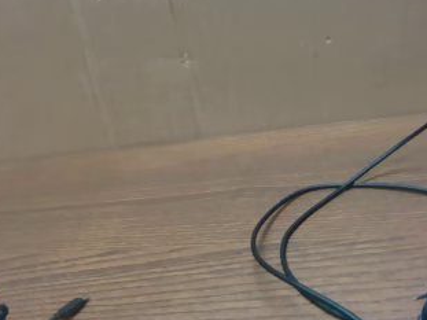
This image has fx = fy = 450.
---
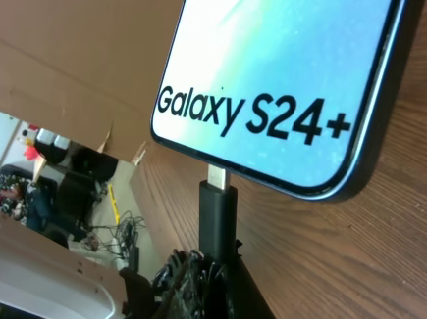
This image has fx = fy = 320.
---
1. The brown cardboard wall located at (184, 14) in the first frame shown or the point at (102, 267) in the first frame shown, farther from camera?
The brown cardboard wall located at (184, 14) in the first frame shown is further.
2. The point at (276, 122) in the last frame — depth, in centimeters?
About 6.6 centimeters.
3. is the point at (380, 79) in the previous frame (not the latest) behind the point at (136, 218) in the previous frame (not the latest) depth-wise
Yes.
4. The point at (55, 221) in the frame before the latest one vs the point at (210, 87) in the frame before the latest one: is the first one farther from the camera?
No.
